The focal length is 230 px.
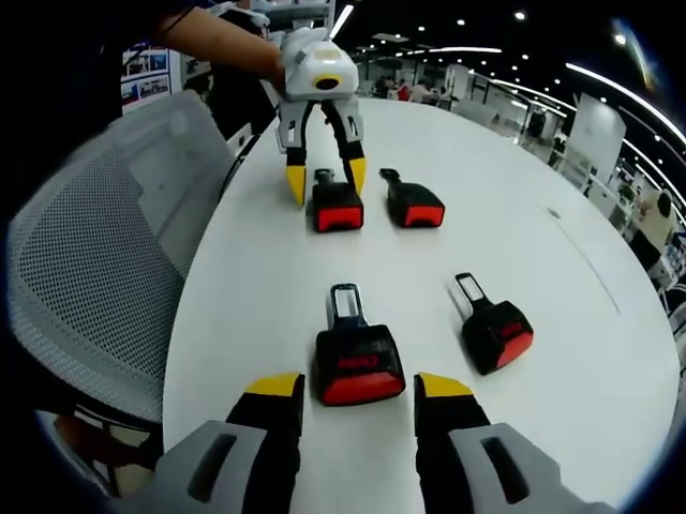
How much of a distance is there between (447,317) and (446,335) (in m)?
0.02

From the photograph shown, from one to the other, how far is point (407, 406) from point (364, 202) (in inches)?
9.15

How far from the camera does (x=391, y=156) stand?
0.40m

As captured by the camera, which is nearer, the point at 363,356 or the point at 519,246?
the point at 363,356

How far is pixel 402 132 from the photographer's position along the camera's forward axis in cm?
55.3

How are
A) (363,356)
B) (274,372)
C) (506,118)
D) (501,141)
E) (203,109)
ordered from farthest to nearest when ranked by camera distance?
1. (506,118)
2. (501,141)
3. (203,109)
4. (274,372)
5. (363,356)

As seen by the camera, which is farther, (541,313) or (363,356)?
(541,313)

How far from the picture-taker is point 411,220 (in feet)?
0.77

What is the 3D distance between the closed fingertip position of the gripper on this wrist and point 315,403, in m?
0.04

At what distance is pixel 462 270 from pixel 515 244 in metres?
0.12

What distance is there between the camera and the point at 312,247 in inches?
8.79

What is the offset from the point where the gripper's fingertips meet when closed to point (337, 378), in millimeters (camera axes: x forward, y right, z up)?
(-19, -10, 2)

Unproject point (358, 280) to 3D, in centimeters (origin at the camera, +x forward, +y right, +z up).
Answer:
(20.0, 0.8, -1.5)

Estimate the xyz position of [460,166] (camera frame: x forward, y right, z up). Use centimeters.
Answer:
(40.9, 23.4, 20.5)

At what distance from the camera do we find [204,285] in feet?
0.60

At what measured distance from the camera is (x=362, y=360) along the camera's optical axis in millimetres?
113

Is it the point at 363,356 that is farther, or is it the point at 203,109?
the point at 203,109

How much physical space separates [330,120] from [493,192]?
31.3 cm

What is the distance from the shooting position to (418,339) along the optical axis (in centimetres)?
16.4

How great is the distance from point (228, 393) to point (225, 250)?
0.15 metres

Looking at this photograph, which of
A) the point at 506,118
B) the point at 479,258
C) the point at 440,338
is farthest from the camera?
the point at 506,118

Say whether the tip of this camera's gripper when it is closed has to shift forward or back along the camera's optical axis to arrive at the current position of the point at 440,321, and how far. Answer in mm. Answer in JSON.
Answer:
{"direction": "forward", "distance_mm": 49}

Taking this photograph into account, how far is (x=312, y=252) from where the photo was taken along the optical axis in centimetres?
22.0

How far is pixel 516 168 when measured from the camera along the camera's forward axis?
0.49m

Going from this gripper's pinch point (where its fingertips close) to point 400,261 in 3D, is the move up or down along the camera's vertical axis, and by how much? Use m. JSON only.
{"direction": "up", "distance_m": 0.063}

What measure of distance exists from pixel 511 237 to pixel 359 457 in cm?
31.6

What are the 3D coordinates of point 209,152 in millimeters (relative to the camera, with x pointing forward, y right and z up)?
(301, -240, 190)
